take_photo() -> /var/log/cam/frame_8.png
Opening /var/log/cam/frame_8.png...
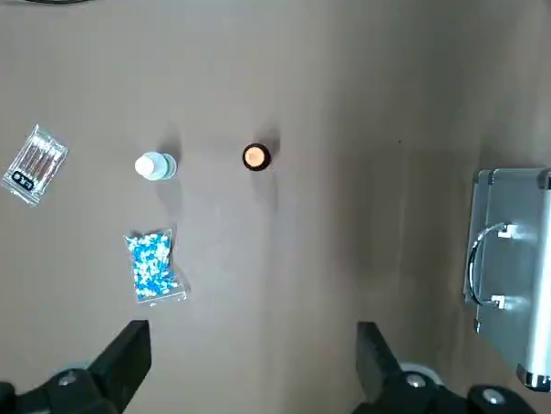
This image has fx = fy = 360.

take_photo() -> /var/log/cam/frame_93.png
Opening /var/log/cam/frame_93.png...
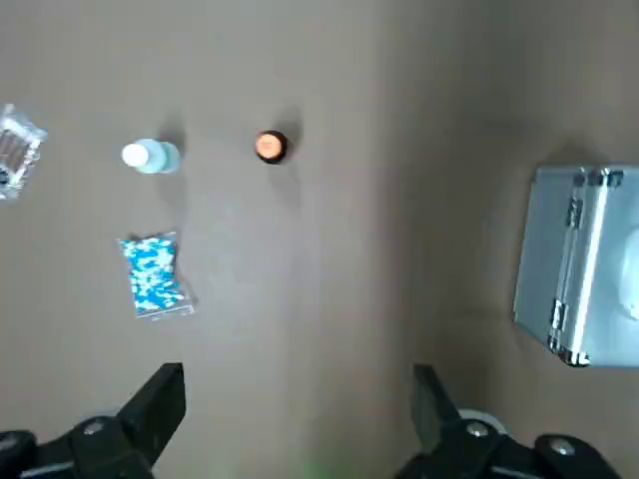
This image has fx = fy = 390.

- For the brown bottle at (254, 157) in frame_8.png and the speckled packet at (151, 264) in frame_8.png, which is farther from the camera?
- The speckled packet is further.
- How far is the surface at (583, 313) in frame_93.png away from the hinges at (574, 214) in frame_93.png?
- Somewhere around 12.4 centimeters.
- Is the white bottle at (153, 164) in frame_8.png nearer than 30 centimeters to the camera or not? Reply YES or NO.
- NO
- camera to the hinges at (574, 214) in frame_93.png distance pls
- Looks like 48.2 centimeters.
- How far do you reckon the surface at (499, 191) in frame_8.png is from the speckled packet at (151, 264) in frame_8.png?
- I'd say 58.8 centimeters.
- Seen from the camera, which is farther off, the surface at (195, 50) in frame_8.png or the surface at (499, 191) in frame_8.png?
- The surface at (195, 50) in frame_8.png is the more distant one.
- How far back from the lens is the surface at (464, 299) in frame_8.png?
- Looks like 66.1 centimeters.
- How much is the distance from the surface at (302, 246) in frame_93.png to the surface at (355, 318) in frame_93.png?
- Best guess: 14.8 centimeters.
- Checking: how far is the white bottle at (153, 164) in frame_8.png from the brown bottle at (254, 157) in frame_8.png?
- It comes to 15.8 centimeters.
